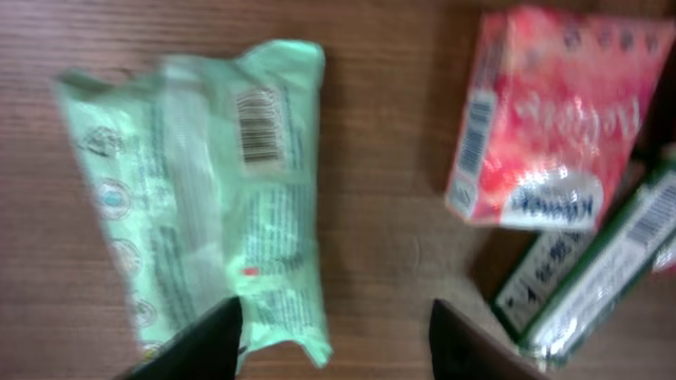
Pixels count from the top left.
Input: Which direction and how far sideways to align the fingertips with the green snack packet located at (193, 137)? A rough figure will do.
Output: 0.04 m left or so.
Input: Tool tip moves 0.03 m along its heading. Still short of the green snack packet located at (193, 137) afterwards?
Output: no
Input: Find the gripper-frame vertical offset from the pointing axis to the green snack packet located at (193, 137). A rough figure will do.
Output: The green snack packet located at (193, 137) is 0.04 m up.
